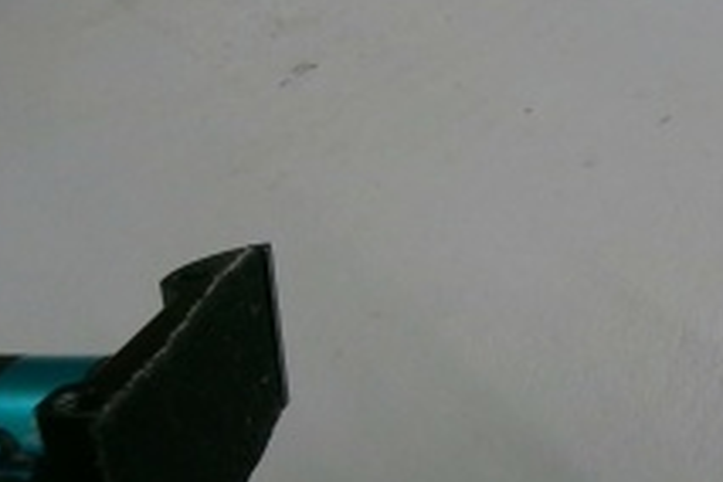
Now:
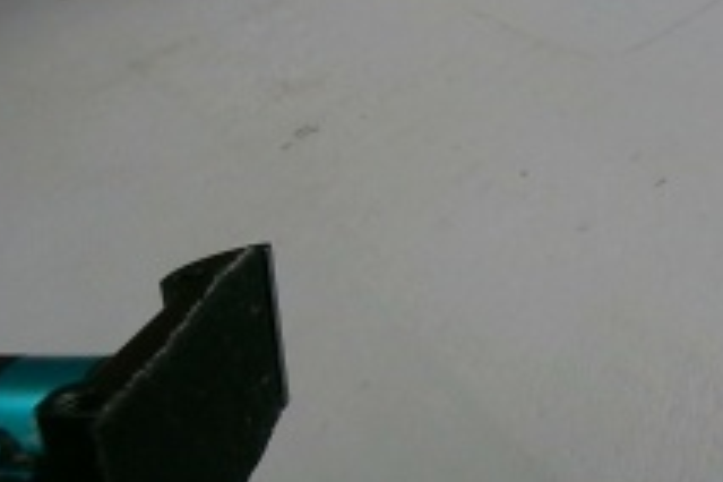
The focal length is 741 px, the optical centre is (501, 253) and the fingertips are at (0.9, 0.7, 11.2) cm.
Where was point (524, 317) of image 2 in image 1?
[532, 250]
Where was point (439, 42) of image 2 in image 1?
out of view
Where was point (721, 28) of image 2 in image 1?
out of view
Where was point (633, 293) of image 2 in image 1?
[640, 226]
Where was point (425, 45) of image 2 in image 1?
out of view
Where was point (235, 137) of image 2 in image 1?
[230, 73]
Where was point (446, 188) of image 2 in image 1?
[449, 124]
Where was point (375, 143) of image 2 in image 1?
[375, 80]
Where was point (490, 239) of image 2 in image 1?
[495, 174]
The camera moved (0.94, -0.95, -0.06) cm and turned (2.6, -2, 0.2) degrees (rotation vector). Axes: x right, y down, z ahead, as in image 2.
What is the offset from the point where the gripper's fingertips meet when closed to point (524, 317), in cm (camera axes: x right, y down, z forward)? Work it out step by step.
Match in image 1: (532, 250)
Lens distortion: small
Corrected for the turn = (532, 250) rotated by (-2.6, 2, -0.2) degrees = (558, 284)
Disparity in x = 558 − 524 = 34 px
Pixels from centre = 558 − 501 = 57 px
Depth = (focal length × move right − pixels from centre × move ahead) ÷ disparity = (741 × 0.94 − 57 × (-0.06)) ÷ 34 = (696.54 − (-3.42)) ÷ 34 = 699.96 ÷ 34 = 20.6 cm
Right of the camera = (x − centre x) × depth ÷ focal length = (524 − 501) × 20.6 ÷ 741 = 0.6 cm
Down from the camera = (y − centre y) × depth ÷ focal length = (317 − 253) × 20.6 ÷ 741 = 1.8 cm
Offset = (right, down, depth) − fingertips = (0.6, 1.8, 20.6) − (0.9, 0.7, 11.2) = (-0.3, 1.1, 9.4) cm
Between the fingers? no
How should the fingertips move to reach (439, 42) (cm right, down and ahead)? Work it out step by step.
Match in image 1: out of view, so can't triangulate
Estimated depth ≈ 30.5 cm
Right of the camera = (x − centre x) × depth ÷ focal length = (439 − 501) × 30.5 ÷ 741 = -2.6 cm
Down from the camera = (y − centre y) × depth ÷ focal length = (42 − 253) × 30.5 ÷ 741 = -8.7 cm
Offset = (right, down, depth) − fingertips = (-2.6, -8.7, 30.5) − (0.9, 0.7, 11.2) = (-3.5, -9.4, 19.3) cm
Between the fingers? no
